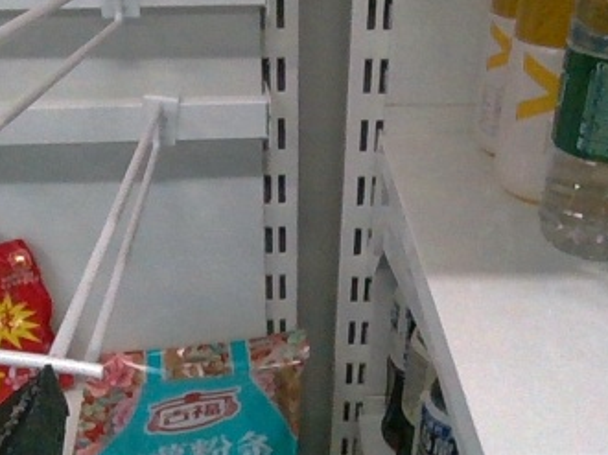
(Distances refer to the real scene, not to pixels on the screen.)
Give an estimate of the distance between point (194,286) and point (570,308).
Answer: Around 35.7 centimeters, point to point.
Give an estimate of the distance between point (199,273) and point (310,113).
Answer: Around 17.0 centimeters, point to point.
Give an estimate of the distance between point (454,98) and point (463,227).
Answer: Around 16.0 centimeters, point to point.
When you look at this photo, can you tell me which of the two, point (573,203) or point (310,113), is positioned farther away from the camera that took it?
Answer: Point (310,113) is more distant.
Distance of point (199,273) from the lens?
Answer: Its depth is about 64.1 centimeters.
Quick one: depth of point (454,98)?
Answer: 57.3 centimeters.
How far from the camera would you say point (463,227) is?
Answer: It's roughly 45.0 centimeters from the lens.
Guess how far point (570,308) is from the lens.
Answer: Somewhere near 37.4 centimeters.
